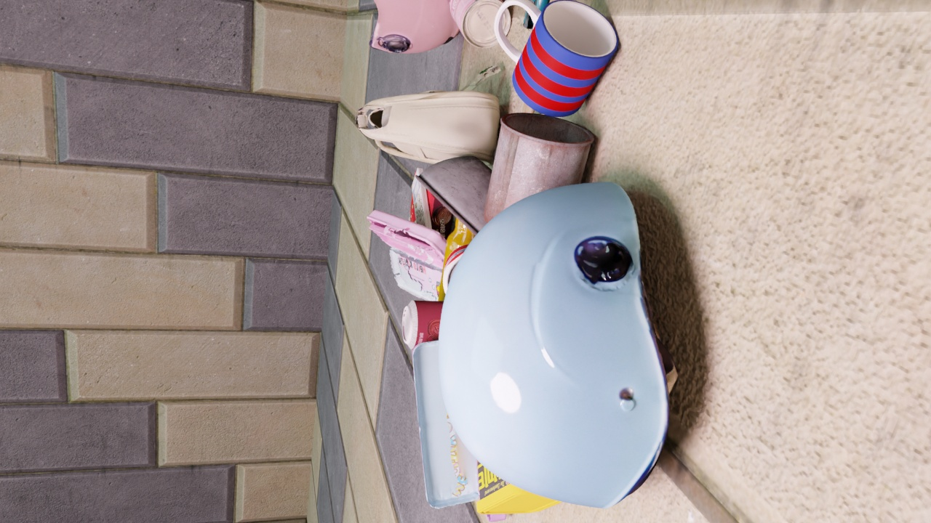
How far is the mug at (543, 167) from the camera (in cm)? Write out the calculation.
Endpoints: (485, 219), (594, 136)
Physical size ≈ 13.8 cm
Apparent size = √((594 - 485)² + (219 - 136)²) = 137 px
Focal length ≈ 670 px
Depth = focal length · physical size / apparent size = 670 · 13.8 / 137 = 67.5 cm
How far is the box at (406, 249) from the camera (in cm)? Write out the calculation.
Endpoints: (372, 211), (438, 299)
Physical size ≈ 17.5 cm
Apparent size = √((438 - 372)² + (299 - 211)²) = 110 px
Depth = focal length · physical size / apparent size = 670 · 17.5 / 110 = 106.6 cm
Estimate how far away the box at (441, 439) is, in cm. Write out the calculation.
Endpoints: (436, 340), (454, 506)
Physical size ≈ 20.1 cm
Apparent size = √((454 - 436)² + (506 - 340)²) = 167 px
Depth = focal length · physical size / apparent size = 670 · 20.1 / 167 = 80.6 cm
